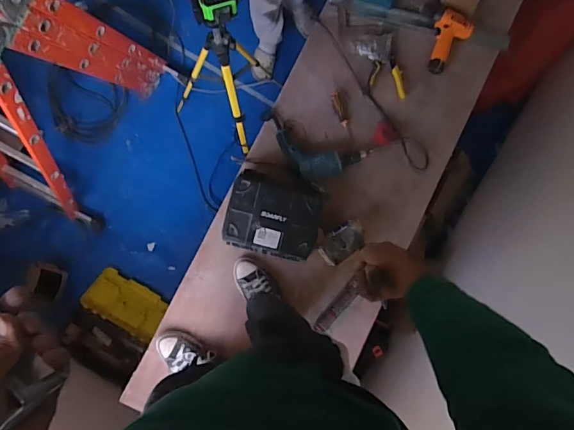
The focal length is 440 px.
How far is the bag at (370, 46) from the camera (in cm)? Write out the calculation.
Opposite edges: (353, 47), (391, 47)
True span: about 12.9 cm
Span in pixels = 391 - 353 = 38 px
Distance = focal length * true span / span in pixels = 440 * 12.9 / 38 = 149.4 cm
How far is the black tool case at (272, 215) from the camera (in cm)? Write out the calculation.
Opposite edges: (228, 203), (319, 227)
True span: about 29.1 cm
Span in pixels = sqrt((319 - 228)^2 + (227 - 203)^2) = 94 px
Distance = focal length * true span / span in pixels = 440 * 29.1 / 94 = 136.2 cm
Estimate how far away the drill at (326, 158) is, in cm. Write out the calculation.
Opposite edges: (269, 116), (369, 152)
True span: about 33.5 cm
Span in pixels = sqrt((369 - 269)^2 + (152 - 116)^2) = 106 px
Distance = focal length * true span / span in pixels = 440 * 33.5 / 106 = 139.1 cm
